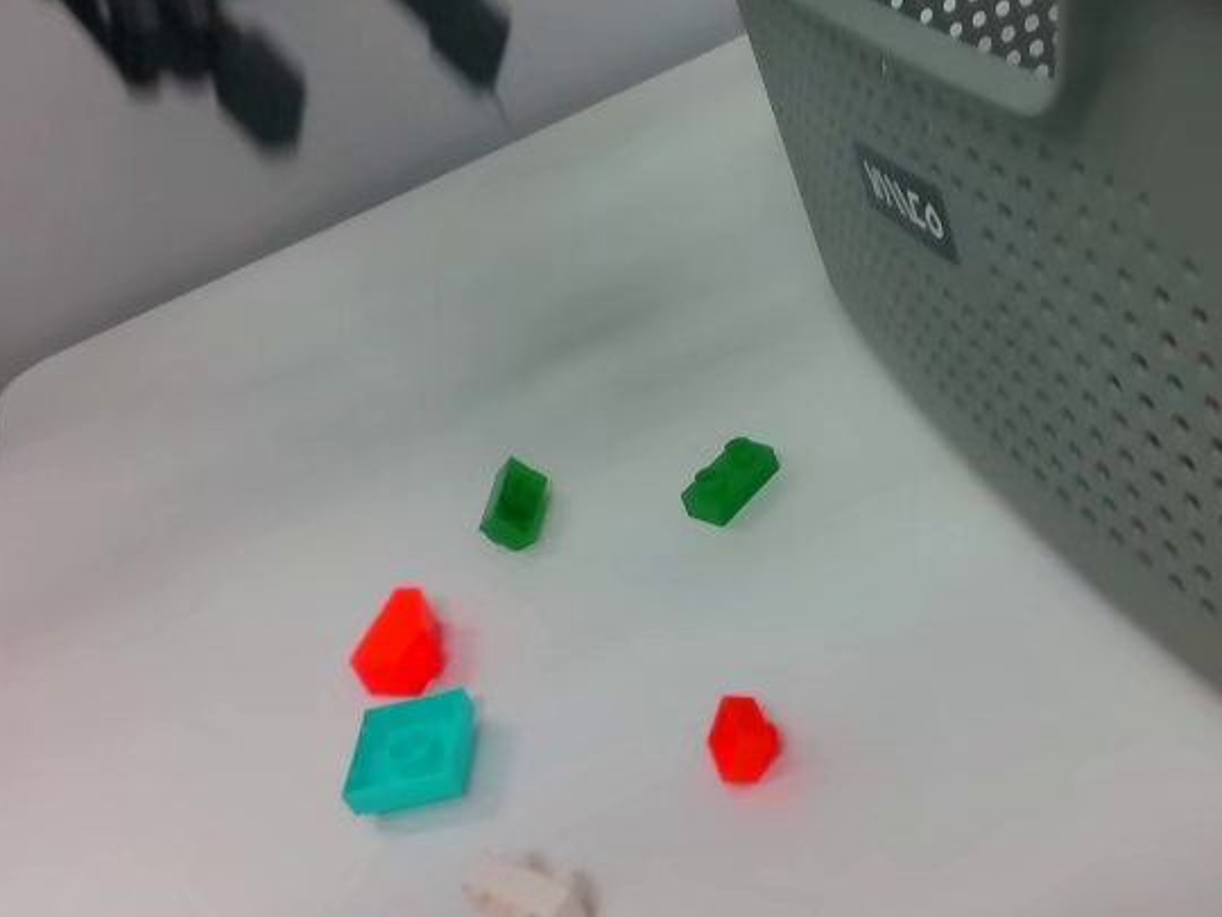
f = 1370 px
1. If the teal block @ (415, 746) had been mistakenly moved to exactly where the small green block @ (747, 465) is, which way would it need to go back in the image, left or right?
left
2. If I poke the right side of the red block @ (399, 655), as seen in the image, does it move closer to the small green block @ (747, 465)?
no
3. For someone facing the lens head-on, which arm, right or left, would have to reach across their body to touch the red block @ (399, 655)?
left
